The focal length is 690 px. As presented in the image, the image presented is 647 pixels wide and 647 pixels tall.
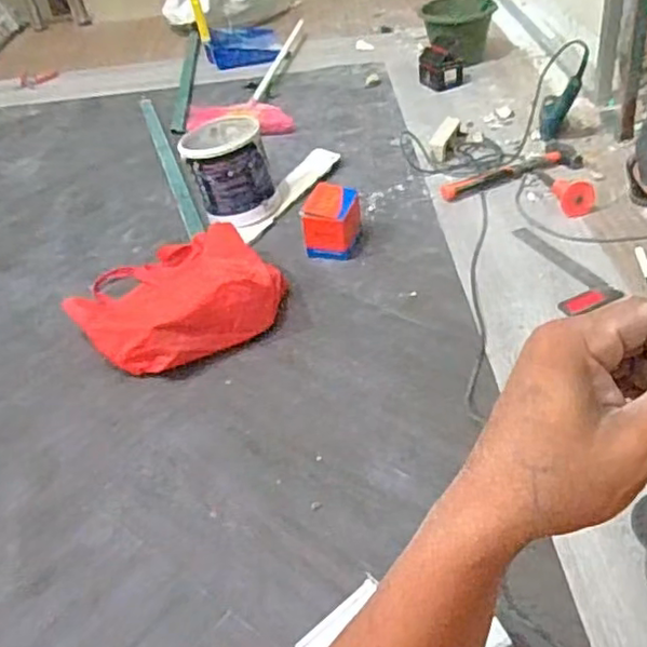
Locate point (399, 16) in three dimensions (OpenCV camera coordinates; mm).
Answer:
(282, -1131, 2585)

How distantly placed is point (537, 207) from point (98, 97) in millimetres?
1466

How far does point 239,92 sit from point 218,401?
1346 millimetres

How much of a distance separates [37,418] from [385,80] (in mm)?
1458

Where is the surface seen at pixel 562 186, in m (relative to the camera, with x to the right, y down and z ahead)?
(0.518, -0.298, 1.480)

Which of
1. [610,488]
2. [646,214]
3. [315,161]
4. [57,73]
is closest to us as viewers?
[610,488]

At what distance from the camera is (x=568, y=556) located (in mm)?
860

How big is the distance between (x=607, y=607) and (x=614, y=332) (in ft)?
2.149

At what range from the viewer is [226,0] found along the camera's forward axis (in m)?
2.439

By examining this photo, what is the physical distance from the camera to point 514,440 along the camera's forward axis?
291 mm

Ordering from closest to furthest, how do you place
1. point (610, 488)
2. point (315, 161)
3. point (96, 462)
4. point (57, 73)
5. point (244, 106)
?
point (610, 488) < point (96, 462) < point (315, 161) < point (244, 106) < point (57, 73)

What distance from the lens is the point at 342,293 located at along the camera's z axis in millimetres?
1366

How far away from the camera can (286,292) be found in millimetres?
1336

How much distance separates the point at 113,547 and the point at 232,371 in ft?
1.173

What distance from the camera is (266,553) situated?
3.092 feet

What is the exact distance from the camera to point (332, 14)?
8.842 feet

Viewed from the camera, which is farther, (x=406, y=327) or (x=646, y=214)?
(x=646, y=214)

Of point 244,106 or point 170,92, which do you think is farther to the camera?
point 170,92

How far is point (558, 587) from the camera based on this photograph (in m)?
0.845

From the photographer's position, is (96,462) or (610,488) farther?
(96,462)

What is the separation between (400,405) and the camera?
1.119 m

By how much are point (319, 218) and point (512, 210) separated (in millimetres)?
426

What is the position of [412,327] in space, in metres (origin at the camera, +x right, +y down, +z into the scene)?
(0.162, 0.008, 1.257)
